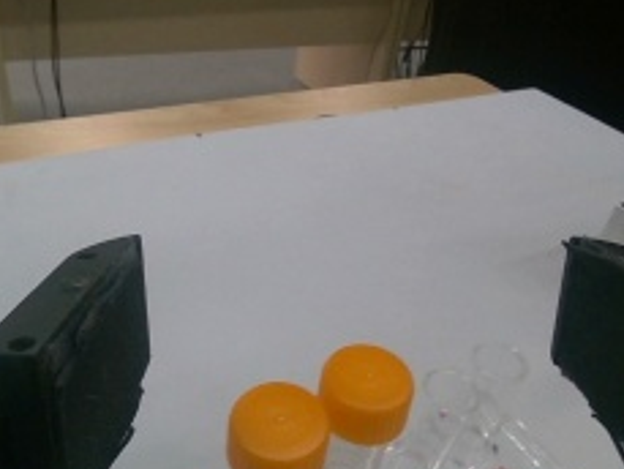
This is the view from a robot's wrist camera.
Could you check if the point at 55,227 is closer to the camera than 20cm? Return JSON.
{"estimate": false}

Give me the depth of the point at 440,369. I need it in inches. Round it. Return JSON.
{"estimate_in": 12}

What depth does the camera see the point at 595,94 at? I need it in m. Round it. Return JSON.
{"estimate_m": 1.25}

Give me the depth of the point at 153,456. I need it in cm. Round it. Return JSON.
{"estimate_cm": 24}

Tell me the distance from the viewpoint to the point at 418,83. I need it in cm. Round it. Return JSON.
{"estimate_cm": 70}

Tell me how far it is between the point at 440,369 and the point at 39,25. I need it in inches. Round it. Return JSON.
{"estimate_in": 58}

